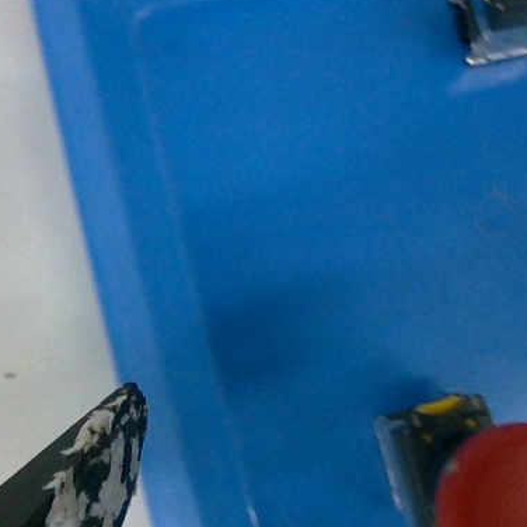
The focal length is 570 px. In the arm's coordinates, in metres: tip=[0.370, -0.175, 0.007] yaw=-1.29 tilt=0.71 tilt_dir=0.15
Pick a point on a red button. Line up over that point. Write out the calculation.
Red button: at (519, 505)
Where the gripper would land: (334, 389)
Offset right in the image ≈ 0.031 m
Offset up in the image ≈ -0.022 m
Image right, in the arm's axes = (cos(yaw), sin(yaw)) = (cos(-1.29), sin(-1.29)) = (0.277, -0.961)
Image up, in the arm's axes = (-sin(yaw), cos(yaw)) = (0.961, 0.277)
Move = offset right * image right + offset up * image up = 0.031 * (0.277, -0.961) + (-0.022) * (0.961, 0.277) = (-0.013, -0.036) m
Target = tip + move = (0.370, -0.175) + (-0.013, -0.036) = (0.357, -0.211) m
Distance to move = sqrt((-0.013)^2 + (-0.036)^2) = 0.038 m
Lined up to begin with (within 0.02 m)? 0.038 >= 0.02, so no
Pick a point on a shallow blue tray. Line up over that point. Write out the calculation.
Shallow blue tray: at (98, 202)
Where the gripper would land: (334, 389)
Offset right in the image ≈ -0.071 m
Offset up in the image ≈ 0.057 m
Image right, in the arm's axes = (cos(yaw), sin(yaw)) = (cos(-1.29), sin(-1.29)) = (0.277, -0.961)
Image up, in the arm's axes = (-sin(yaw), cos(yaw)) = (0.961, 0.277)
Move = offset right * image right + offset up * image up = -0.071 * (0.277, -0.961) + 0.057 * (0.961, 0.277) = (0.035, 0.084) m
Target = tip + move = (0.370, -0.175) + (0.035, 0.084) = (0.405, -0.091) m
Distance to move = sqrt(0.035^2 + 0.084^2) = 0.091 m
Lined up to begin with (within 0.02 m)? 0.091 >= 0.02, so no
